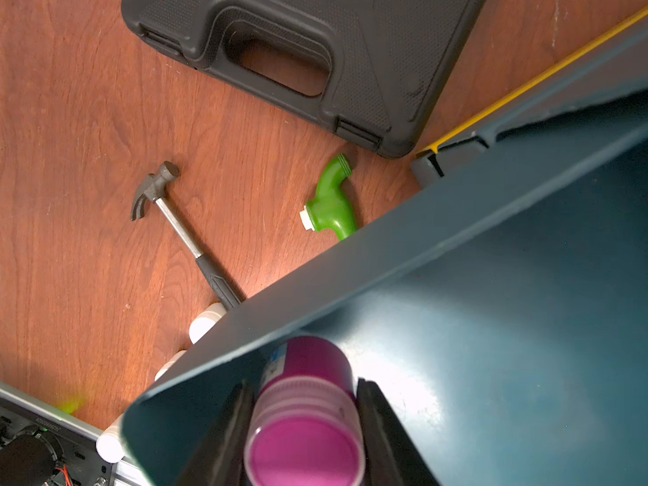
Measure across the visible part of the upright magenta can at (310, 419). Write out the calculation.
Actual size ~ 2.6 cm
Opposite edges: (251, 419), (359, 419)
Size in the image = 359 - 251 = 108 px
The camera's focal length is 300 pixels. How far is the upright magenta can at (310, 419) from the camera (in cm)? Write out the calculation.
Depth = focal length * actual size / size in the image = 300 * 2.6 / 108 = 7.2 cm
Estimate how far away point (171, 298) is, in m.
0.31
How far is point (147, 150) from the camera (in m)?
0.29
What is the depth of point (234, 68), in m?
0.22
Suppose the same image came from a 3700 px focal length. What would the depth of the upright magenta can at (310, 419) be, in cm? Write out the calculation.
Depth = focal length * actual size / size in the image = 3700 * 2.6 / 108 = 89.1 cm
